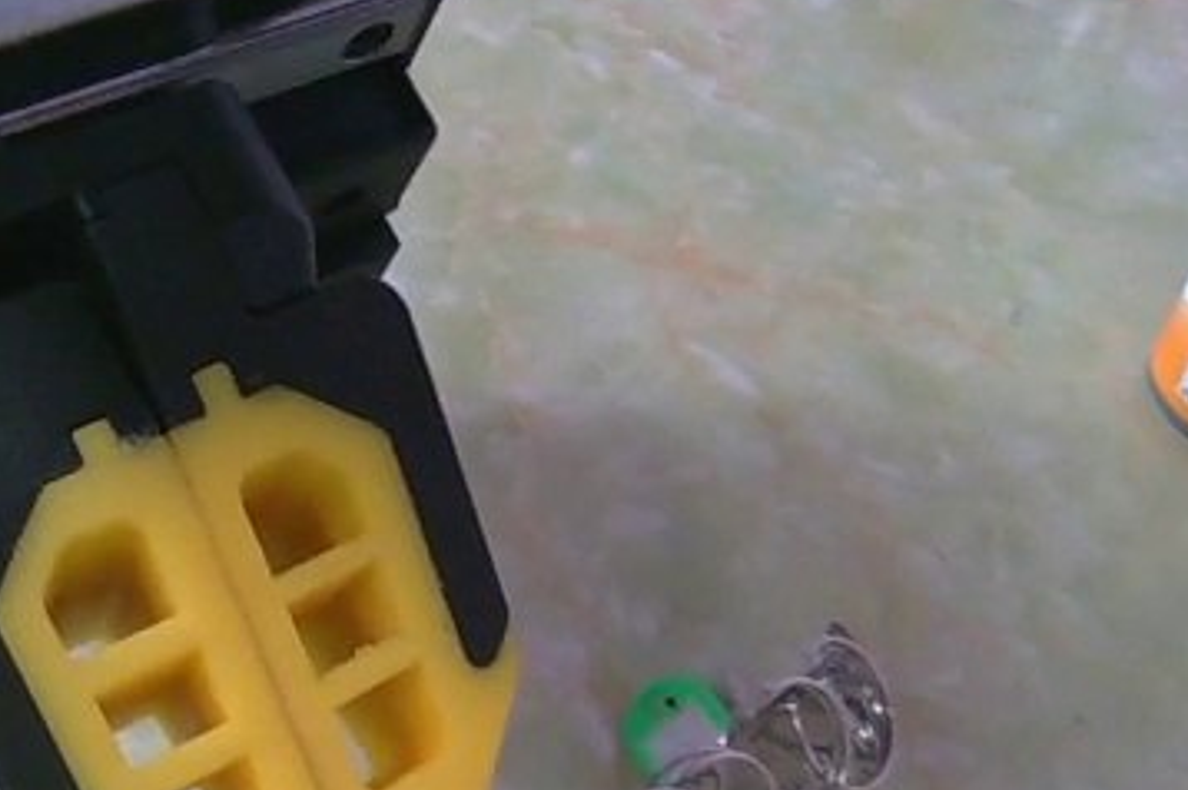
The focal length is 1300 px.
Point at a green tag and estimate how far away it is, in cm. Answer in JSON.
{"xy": [675, 721], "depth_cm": 28.8}
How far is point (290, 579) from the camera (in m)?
0.12
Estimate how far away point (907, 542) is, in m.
0.32
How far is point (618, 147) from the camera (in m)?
0.43
